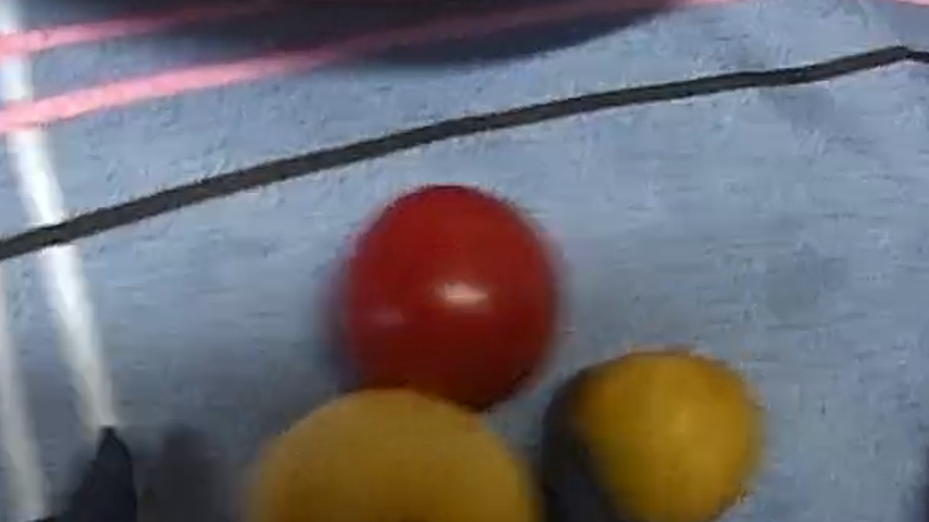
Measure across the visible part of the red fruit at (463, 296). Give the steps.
Physical size ≈ 2.9 cm
Edge pixels: (345, 270), (555, 317)
Size in the image = √((555 − 345)² + (317 − 270)²) = 215 px
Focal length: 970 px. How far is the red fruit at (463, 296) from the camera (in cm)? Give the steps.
Depth = focal length × physical size ÷ size in the image = 970 × 2.9 ÷ 215 = 13.1 cm
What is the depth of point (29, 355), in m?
0.138
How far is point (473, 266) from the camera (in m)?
0.124
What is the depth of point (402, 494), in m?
0.102
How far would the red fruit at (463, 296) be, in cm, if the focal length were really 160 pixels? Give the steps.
Depth = focal length × physical size ÷ size in the image = 160 × 2.9 ÷ 215 = 2.2 cm
